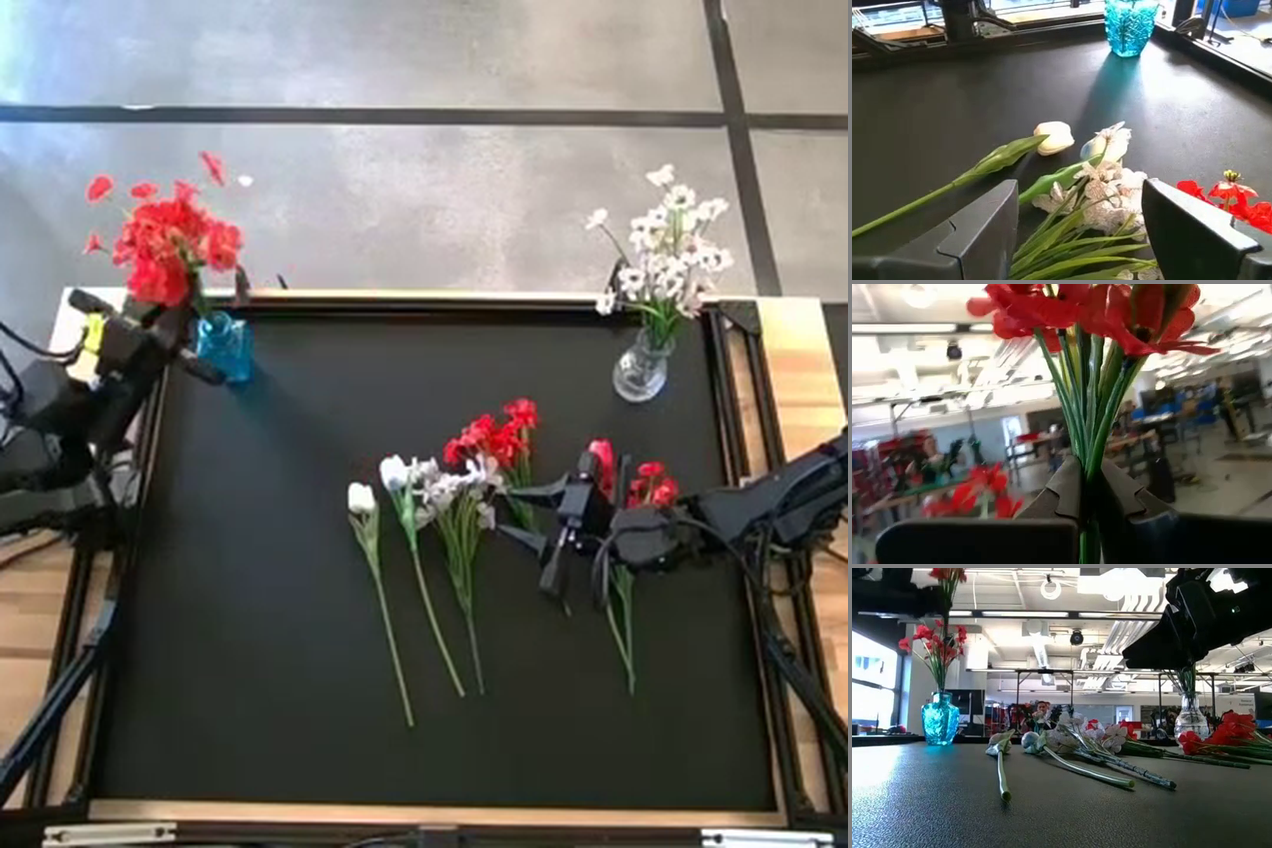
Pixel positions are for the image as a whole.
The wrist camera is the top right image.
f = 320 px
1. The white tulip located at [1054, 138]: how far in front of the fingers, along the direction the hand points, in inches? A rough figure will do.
about 8 inches
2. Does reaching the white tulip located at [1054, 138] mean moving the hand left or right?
left
